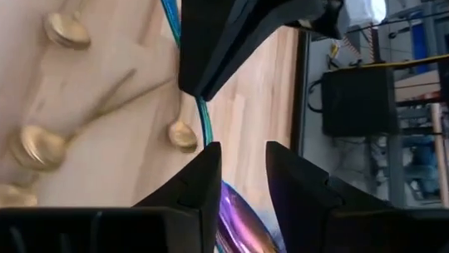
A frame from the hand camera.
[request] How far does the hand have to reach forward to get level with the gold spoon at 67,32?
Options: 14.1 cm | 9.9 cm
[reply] 14.1 cm
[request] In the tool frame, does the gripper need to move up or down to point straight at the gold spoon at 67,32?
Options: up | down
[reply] up
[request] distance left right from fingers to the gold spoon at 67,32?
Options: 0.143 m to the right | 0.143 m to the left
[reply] 0.143 m to the left
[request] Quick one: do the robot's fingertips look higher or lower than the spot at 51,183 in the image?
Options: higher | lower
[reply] higher
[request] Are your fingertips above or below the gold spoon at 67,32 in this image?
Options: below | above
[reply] below
